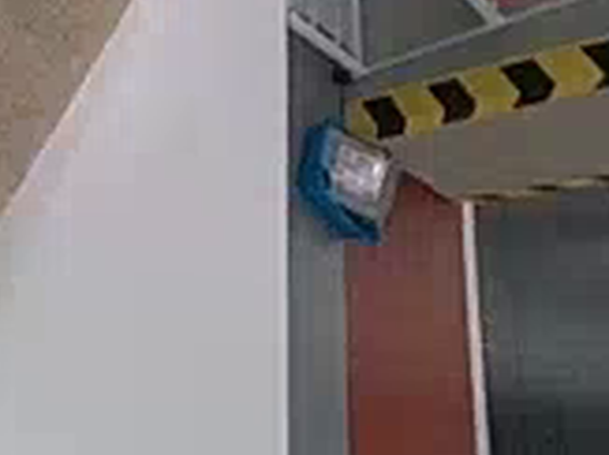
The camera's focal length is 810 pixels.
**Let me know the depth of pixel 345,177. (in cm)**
Approximately 205.8 centimetres.

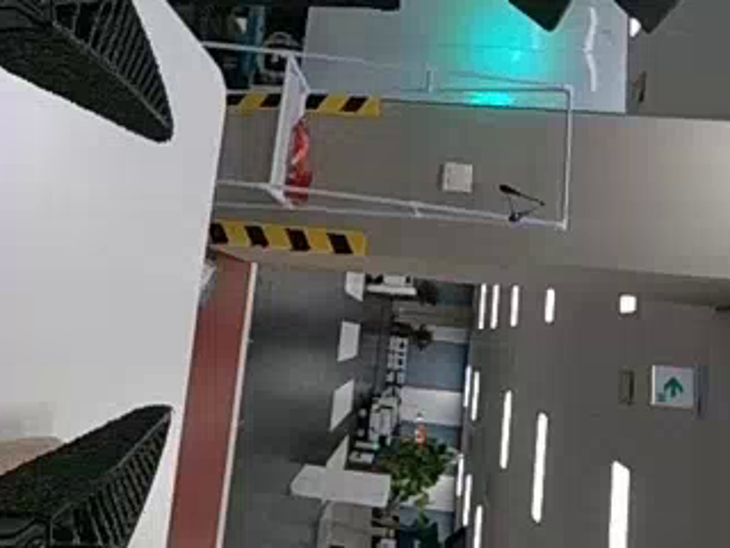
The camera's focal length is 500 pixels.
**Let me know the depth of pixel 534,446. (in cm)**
Approximately 620.6 centimetres.

